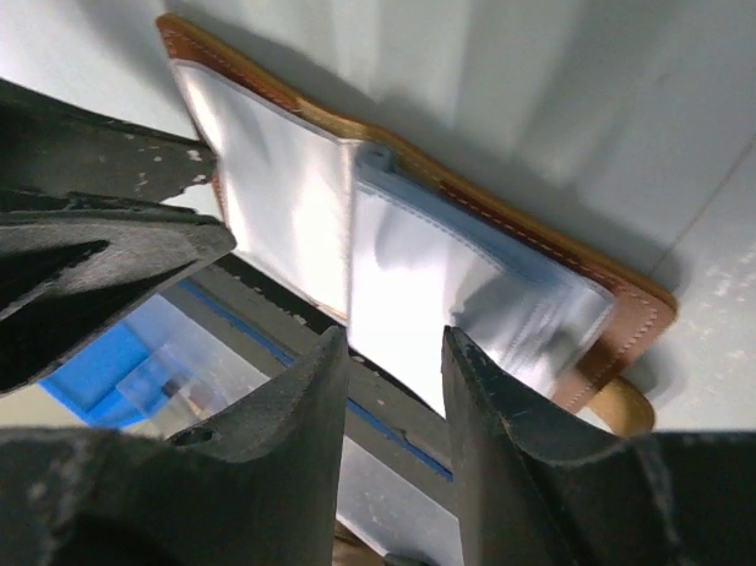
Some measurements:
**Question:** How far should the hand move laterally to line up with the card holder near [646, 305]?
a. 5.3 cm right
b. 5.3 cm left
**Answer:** a

